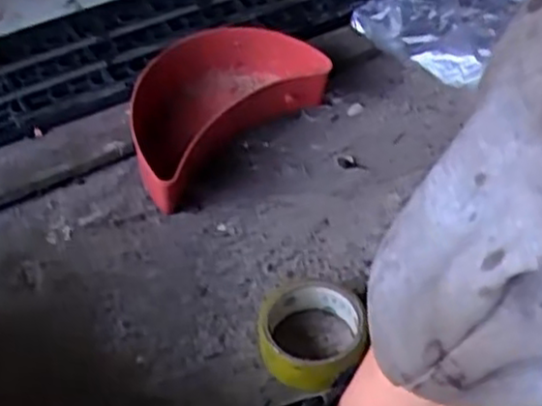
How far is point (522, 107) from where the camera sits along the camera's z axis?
33.1 cm

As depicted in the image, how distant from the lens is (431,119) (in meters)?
0.89

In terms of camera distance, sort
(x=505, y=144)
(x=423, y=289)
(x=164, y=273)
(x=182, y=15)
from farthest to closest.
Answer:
(x=182, y=15) > (x=164, y=273) > (x=423, y=289) > (x=505, y=144)

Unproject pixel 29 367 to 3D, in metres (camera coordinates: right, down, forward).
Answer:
(-0.221, 0.151, 0.678)

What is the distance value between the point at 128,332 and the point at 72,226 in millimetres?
146

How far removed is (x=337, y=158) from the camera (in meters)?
0.85

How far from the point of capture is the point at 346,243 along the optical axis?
2.557 feet

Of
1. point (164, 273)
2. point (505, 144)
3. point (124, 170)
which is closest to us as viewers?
point (505, 144)

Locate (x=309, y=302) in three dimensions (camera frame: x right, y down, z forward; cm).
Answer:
(3.6, 9.4, 70.7)

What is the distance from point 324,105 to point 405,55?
5.04 inches

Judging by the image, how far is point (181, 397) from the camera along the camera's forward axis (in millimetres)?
659

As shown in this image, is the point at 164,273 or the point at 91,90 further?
the point at 91,90

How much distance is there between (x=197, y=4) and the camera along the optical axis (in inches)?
36.83

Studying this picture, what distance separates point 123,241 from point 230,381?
0.661 feet

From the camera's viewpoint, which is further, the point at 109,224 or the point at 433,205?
the point at 109,224

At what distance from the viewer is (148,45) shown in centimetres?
90.7

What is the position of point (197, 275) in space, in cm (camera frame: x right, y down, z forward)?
(-7.4, 7.4, 75.0)

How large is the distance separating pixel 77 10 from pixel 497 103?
717 millimetres

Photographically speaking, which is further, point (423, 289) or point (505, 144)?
point (423, 289)

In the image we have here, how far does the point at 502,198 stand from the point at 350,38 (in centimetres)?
63.3

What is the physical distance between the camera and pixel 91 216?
0.80 metres

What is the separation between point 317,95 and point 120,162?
236 millimetres

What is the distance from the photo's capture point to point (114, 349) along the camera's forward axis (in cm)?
69.2
